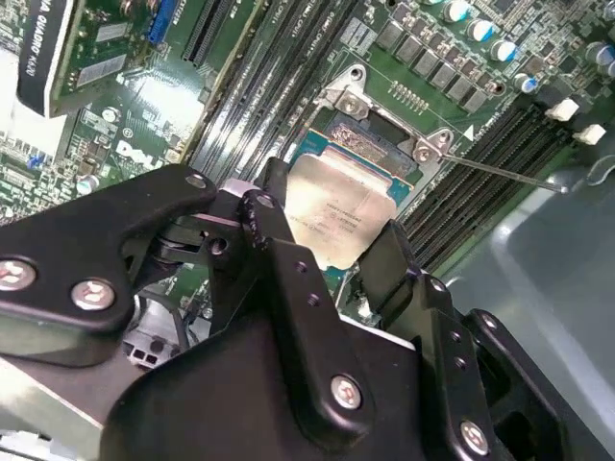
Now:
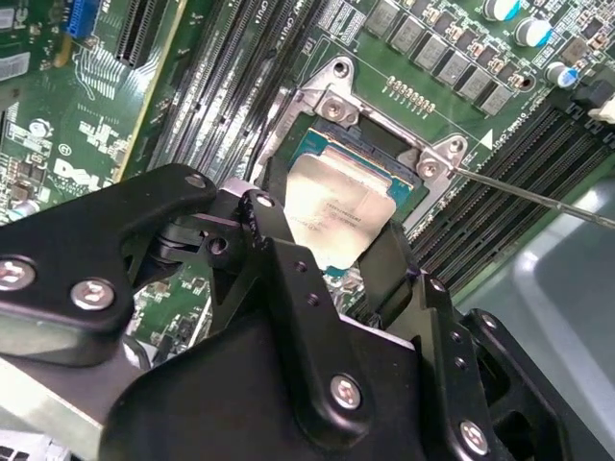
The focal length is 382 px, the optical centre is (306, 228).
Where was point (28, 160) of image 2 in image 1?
[96, 141]
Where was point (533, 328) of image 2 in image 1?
[504, 285]
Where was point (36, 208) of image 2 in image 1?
[97, 183]
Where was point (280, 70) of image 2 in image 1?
[309, 73]
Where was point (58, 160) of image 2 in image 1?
[120, 142]
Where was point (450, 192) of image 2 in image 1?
[439, 175]
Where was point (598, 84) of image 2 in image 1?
[550, 90]
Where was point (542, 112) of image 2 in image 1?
[510, 112]
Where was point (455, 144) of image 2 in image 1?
[444, 136]
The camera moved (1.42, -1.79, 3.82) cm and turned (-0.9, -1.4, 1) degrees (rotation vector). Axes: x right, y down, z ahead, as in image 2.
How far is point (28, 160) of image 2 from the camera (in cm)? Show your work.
Match in image 1: (96, 141)
Lens distortion: small
Corrected for the turn = (96, 141) rotated by (0.9, 1.4, -1) degrees = (106, 139)
Shift in x = 106 - 28 = 78 px
Pixels from centre = 106 - 306 = -200 px
Depth = (focal length * move right - pixels from centre * move ahead) / shift = (382 * 1.42 - (-200) * 3.82) / 78 = (542.44 - (-764)) / 78 = 1306.44 / 78 = 16.7 cm
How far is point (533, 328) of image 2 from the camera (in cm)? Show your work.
Match in image 1: (504, 285)
Lens distortion: small
Corrected for the turn = (504, 285) rotated by (0.9, 1.4, -1) degrees = (516, 276)
Shift in y = 276 - 328 = -52 px
Pixels from centre = 276 - 228 = 48 px
Depth = (focal length * move down - pixels from centre * move ahead) / shift = (382 * (-1.79) - 48 * 3.82) / (-52) = (-683.78 - 183.36) / (-52) = -867.14 / (-52) = 16.7 cm
